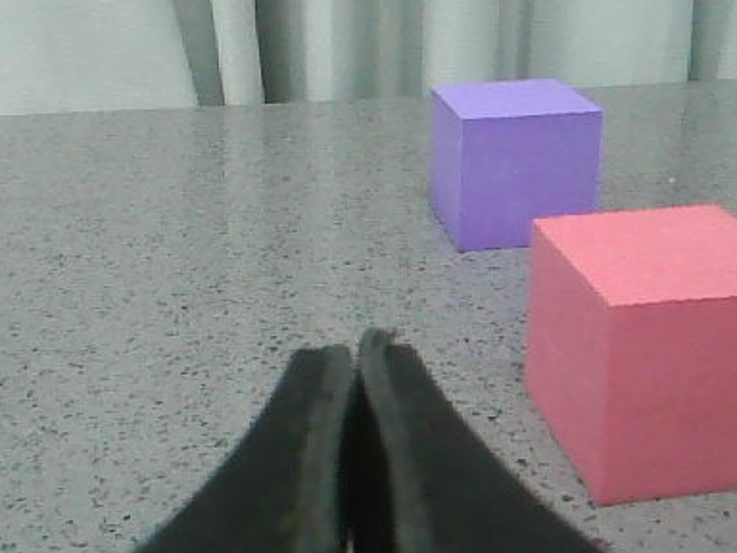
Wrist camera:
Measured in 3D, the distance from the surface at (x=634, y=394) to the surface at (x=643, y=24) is 18.9 in.
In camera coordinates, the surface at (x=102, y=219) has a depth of 17.7 in.
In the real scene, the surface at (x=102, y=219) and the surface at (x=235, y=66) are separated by 8.7 in, point to point.
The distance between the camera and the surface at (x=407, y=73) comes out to 26.5 in.
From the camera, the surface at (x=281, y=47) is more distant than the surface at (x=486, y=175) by 10.2 in.
